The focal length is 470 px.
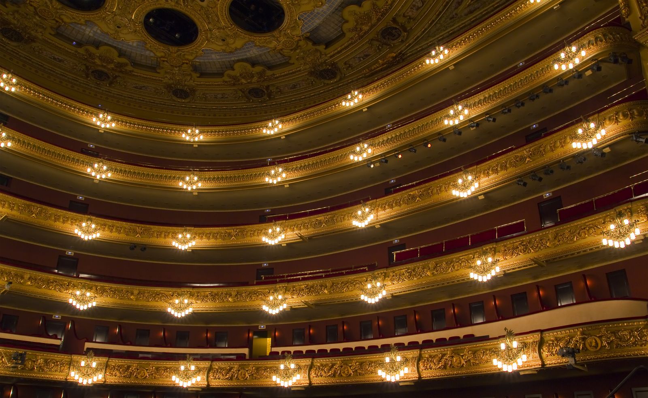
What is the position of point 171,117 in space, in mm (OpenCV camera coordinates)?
(-7861, -4185, 24219)

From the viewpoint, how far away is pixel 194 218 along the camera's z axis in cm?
2192

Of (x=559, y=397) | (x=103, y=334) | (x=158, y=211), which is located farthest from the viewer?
(x=158, y=211)

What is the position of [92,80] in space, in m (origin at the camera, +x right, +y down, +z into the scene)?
(-11.16, -5.70, 22.70)

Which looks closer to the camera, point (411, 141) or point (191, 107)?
point (411, 141)

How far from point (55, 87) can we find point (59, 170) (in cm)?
524

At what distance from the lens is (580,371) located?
435 inches

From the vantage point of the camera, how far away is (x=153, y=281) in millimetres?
18844

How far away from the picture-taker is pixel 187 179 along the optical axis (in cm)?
2061

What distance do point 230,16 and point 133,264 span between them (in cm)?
1128

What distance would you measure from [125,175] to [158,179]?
1.38 m

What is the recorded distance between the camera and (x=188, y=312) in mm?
17609

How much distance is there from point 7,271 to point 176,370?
657 cm

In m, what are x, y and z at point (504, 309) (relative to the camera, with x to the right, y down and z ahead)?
(5.40, 3.31, 14.09)

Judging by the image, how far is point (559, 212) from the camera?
45.4 ft

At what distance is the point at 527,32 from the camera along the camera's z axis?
15.7 meters

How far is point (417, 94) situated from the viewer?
18.7 meters

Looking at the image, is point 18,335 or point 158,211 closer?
point 18,335

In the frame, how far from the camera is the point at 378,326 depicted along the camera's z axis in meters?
16.6

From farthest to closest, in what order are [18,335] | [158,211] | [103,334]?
[158,211], [103,334], [18,335]

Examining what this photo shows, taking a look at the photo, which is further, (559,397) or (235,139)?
(235,139)

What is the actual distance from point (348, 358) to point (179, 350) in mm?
7079

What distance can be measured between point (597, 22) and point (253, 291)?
1418cm
